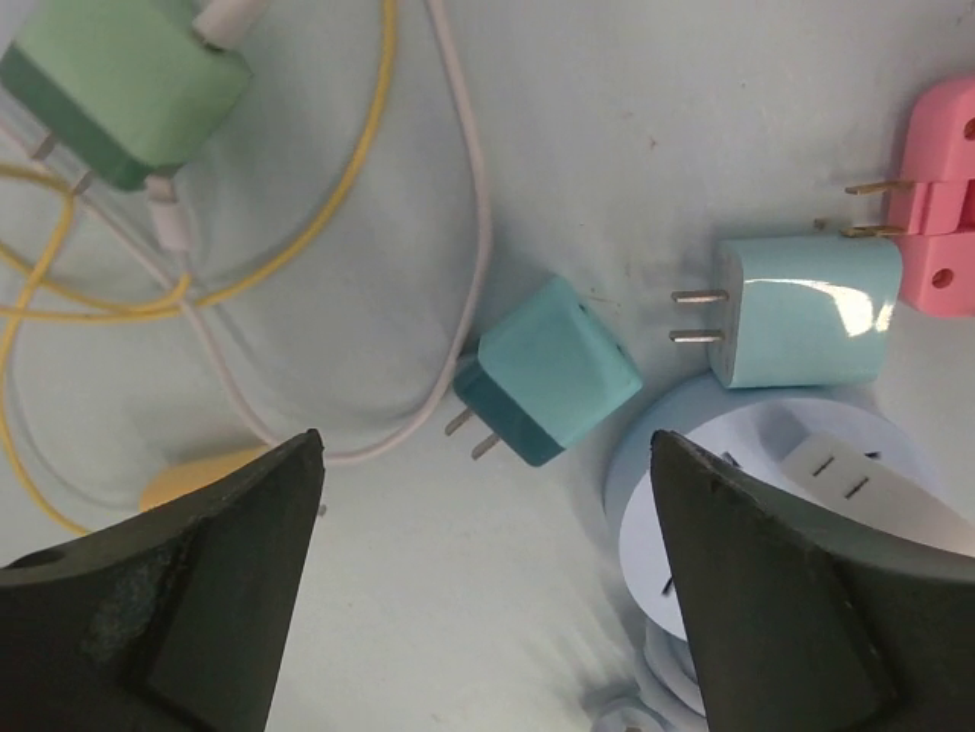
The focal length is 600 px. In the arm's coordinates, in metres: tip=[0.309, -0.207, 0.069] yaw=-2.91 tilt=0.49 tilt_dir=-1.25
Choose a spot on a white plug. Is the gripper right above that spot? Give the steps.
White plug: at (847, 481)
Spot straight below the gripper: (491, 391)
Error right in the picture ~ 0.089 m
Error up in the picture ~ -0.009 m
Picture right, in the arm's axes = (cos(yaw), sin(yaw)) = (cos(-2.91), sin(-2.91)) = (-0.973, -0.230)
Picture up, in the arm's axes = (-sin(yaw), cos(yaw)) = (0.230, -0.973)
Move = error right * picture right + error up * picture up = 0.089 * (-0.973, -0.230) + (-0.009) * (0.230, -0.973) = (-0.089, -0.012) m
Goal = tip + move = (0.309, -0.207) + (-0.089, -0.012) = (0.220, -0.219) m
Length of the move = sqrt((-0.089)**2 + (-0.012)**2) = 0.090 m
Lined up (within 0.02 m)? 0.090 >= 0.02, so no
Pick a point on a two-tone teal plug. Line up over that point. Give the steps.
Two-tone teal plug: at (546, 374)
Spot straight below the gripper: (491, 391)
Error right in the picture ~ 0.017 m
Error up in the picture ~ 0.005 m
Picture right, in the arm's axes = (cos(yaw), sin(yaw)) = (cos(-2.91), sin(-2.91)) = (-0.973, -0.230)
Picture up, in the arm's axes = (-sin(yaw), cos(yaw)) = (0.230, -0.973)
Move = error right * picture right + error up * picture up = 0.017 * (-0.973, -0.230) + 0.005 * (0.230, -0.973) = (-0.015, -0.009) m
Goal = tip + move = (0.309, -0.207) + (-0.015, -0.009) = (0.294, -0.216) m
Length of the move = sqrt((-0.015)**2 + (-0.009)**2) = 0.017 m
Lined up already (within 0.02 m)? 0.017 < 0.02, so yes
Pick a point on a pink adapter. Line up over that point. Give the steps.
Pink adapter: at (933, 194)
Spot straight below the gripper: (491, 391)
Error right in the picture ~ 0.120 m
Error up in the picture ~ 0.055 m
Picture right, in the arm's axes = (cos(yaw), sin(yaw)) = (cos(-2.91), sin(-2.91)) = (-0.973, -0.230)
Picture up, in the arm's axes = (-sin(yaw), cos(yaw)) = (0.230, -0.973)
Move = error right * picture right + error up * picture up = 0.120 * (-0.973, -0.230) + 0.055 * (0.230, -0.973) = (-0.104, -0.081) m
Goal = tip + move = (0.309, -0.207) + (-0.104, -0.081) = (0.205, -0.288) m
Length of the move = sqrt((-0.104)**2 + (-0.081)**2) = 0.132 m
Lined up already (within 0.02 m)? 0.132 >= 0.02, so no
